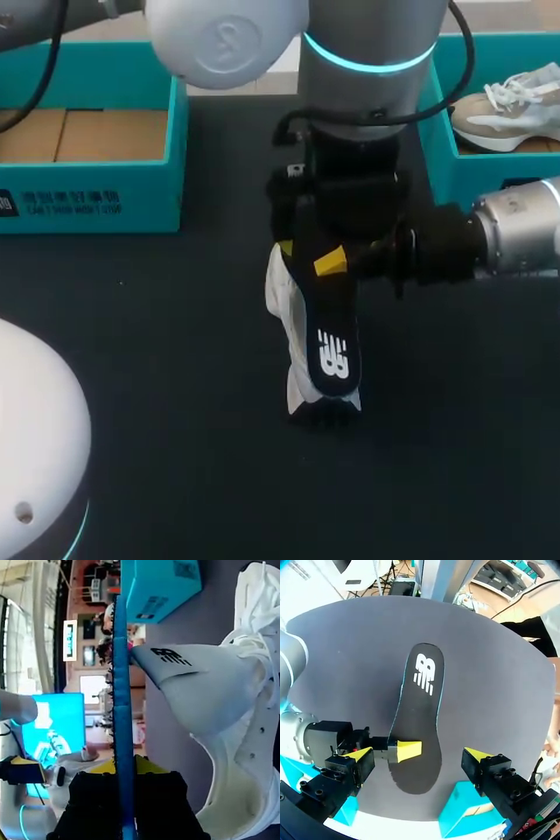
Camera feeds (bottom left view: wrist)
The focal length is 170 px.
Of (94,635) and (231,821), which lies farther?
(94,635)

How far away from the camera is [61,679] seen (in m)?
5.858

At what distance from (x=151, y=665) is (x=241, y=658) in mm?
61

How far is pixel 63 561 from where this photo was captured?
474.6 centimetres

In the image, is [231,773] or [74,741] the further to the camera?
[74,741]

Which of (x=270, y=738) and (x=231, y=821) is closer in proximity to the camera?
(x=270, y=738)

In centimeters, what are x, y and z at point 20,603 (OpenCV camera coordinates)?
(-407.9, -328.2, 419.2)

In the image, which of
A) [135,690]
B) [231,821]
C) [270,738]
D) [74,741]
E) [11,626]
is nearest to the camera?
[270,738]

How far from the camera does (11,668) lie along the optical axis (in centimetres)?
474.9

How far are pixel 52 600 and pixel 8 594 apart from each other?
6.195 feet

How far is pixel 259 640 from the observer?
95 mm

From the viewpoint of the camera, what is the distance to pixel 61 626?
18.729 feet

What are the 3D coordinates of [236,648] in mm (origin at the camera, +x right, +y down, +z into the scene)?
(70, -36, 107)

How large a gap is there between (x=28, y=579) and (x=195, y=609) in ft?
21.493

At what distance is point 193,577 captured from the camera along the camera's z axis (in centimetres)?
27.2

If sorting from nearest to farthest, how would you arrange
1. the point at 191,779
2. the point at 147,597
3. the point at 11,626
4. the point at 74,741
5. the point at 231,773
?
1. the point at 231,773
2. the point at 147,597
3. the point at 191,779
4. the point at 74,741
5. the point at 11,626

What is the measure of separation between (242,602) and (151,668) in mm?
135

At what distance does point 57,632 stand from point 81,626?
3.240ft

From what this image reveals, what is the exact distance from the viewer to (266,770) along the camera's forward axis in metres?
0.084

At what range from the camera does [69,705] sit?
144.7 centimetres

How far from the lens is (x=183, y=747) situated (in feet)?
1.472

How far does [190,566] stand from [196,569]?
0.046ft

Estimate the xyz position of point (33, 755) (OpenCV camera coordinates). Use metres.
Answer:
(-0.988, 0.531, 1.341)
